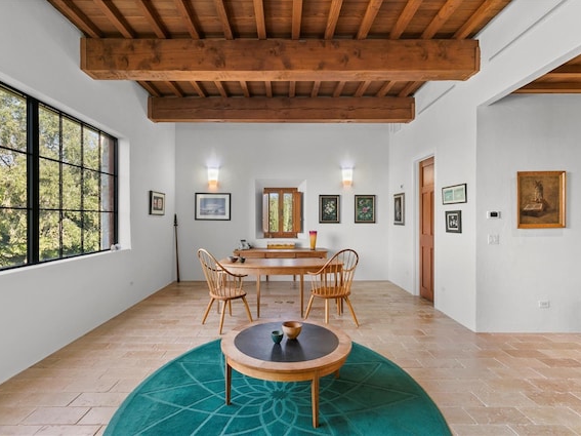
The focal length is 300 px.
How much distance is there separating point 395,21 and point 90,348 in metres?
4.56

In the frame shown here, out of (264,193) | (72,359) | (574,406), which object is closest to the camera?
(574,406)

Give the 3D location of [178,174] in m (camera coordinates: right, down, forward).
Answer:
(-2.31, -0.89, 6.09)

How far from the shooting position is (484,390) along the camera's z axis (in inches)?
90.3

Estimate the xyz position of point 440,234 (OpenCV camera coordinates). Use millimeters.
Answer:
(2136, 233, 4220)

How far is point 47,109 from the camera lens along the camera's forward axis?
2.98 metres

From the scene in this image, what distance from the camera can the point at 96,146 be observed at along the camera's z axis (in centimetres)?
383

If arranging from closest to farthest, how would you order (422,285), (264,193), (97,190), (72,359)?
(72,359) < (97,190) < (422,285) < (264,193)

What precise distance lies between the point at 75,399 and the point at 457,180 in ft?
14.7

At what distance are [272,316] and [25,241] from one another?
9.10 feet

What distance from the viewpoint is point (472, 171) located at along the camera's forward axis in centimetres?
349

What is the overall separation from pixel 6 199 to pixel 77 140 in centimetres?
119

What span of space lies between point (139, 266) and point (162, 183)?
164cm

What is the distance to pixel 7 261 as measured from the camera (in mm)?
2527

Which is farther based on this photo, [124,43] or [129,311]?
[129,311]

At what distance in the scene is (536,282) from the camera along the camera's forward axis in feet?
11.3

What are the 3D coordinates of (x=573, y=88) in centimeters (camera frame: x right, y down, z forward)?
(317, -145, 331)

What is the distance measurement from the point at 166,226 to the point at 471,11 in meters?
5.49

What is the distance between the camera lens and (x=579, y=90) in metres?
3.32

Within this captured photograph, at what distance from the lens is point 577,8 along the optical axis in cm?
223

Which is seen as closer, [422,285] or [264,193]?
[422,285]

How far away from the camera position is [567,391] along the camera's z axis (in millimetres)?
2292

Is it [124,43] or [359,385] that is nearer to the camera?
[359,385]
